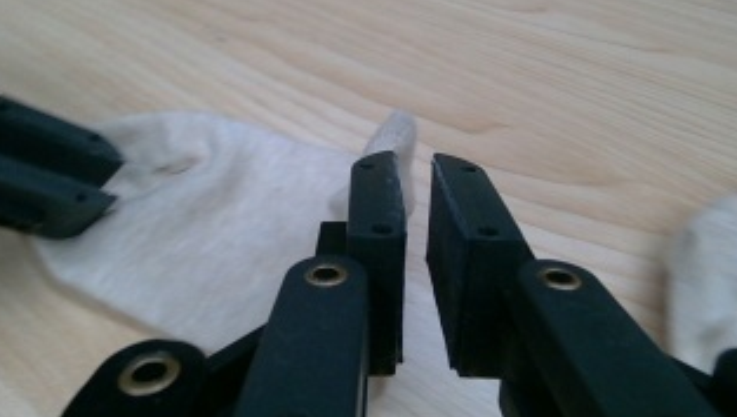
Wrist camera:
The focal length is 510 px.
Which has the larger depth value, the point at <158, 349> or the point at <321, 182>? Answer: The point at <321, 182>.
Kindly provide the distance between the point at <582, 241> and the point at <361, 319>. (in centimeters) Round it. Answer: 14 cm.
Depth to the point at <236, 253>, please. (in centimeters) Round it. Answer: 17 cm.
the point at <356, 281> further from lens than the point at <582, 241> Answer: No.
Depth reading at the point at <361, 319>? (in centimeters) Round it. Answer: 6 cm.
So how far away from us is the point at <276, 135> in this picture? (in centimeters) Round it. Answer: 20 cm.
How far would I have to move to get from the point at <276, 135> to the point at <236, 253> in a straight line? (in centimeters) Round it. Answer: 5 cm.
